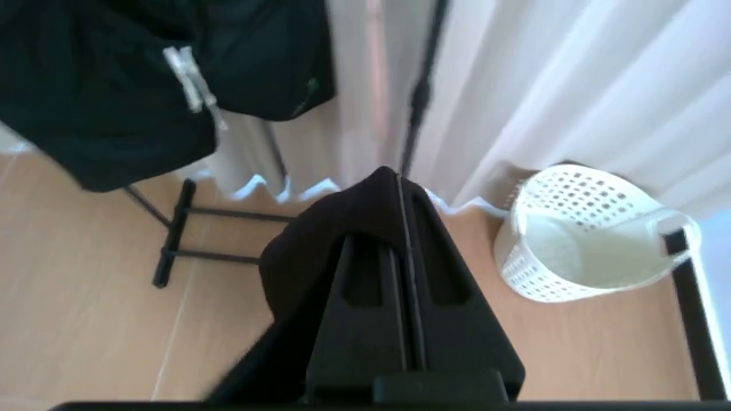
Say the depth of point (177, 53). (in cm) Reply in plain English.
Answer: Relative to the camera, point (177, 53) sits at a depth of 49.7 centimetres.
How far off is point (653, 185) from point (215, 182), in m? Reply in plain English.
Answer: In the real scene, point (215, 182) and point (653, 185) are separated by 1.485 metres, point to point.
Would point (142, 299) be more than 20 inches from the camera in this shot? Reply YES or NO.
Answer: YES.
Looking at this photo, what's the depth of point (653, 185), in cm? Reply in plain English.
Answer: The distance between the lens and point (653, 185) is 110.6 centimetres.
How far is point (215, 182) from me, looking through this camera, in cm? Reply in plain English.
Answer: Seen from the camera, point (215, 182) lies at a depth of 145.4 centimetres.
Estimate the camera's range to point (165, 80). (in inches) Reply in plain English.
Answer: From the lens, point (165, 80) is about 20.8 inches away.
